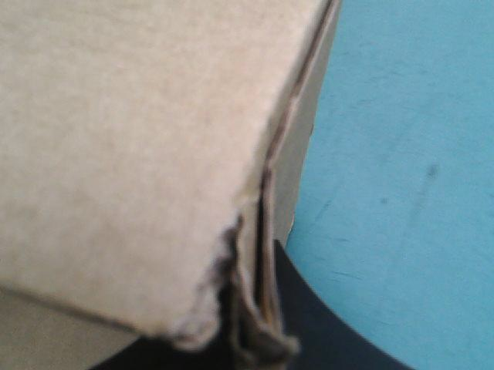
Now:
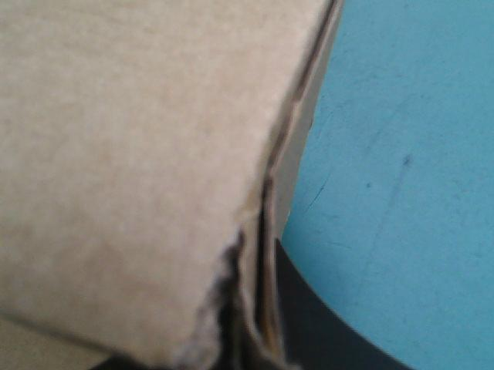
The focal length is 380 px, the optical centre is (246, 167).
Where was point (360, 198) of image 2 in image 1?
[375, 215]
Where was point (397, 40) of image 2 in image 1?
[421, 32]
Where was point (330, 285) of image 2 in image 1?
hidden
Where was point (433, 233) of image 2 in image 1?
[464, 261]
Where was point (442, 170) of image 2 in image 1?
[476, 184]
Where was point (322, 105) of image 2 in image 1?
[331, 106]
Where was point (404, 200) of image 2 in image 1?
[428, 218]
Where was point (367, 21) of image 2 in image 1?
[386, 11]
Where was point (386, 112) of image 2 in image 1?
[407, 114]
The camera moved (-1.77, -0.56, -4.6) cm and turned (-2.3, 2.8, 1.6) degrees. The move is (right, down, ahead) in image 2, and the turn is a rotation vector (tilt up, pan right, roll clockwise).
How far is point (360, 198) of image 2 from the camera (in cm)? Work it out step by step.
Match in image 1: (375, 215)
Lens distortion: small
With the camera's turn undone = (375, 215) rotated by (2.3, -2.8, -1.6) degrees = (355, 196)
Parallax in x = 355 − 360 = -5 px, too small to triangulate
Depth ≈ 31.0 cm
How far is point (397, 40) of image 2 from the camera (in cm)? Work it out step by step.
Match in image 1: (421, 32)
Lens distortion: small
With the camera's turn undone = (421, 32) rotated by (2.3, -2.8, -1.6) degrees = (397, 13)
Parallax in y = 13 − 40 = -27 px
Pixels from centre = 13 − 167 = -154 px
Depth = (focal length × move down − pixels from centre × move ahead) ÷ parallax = (380 × (-0.56) − (-154) × (-4.6)) ÷ (-27) = (-212.8 − 708.4) ÷ (-27) = -921.2 ÷ (-27) = 34.1 cm
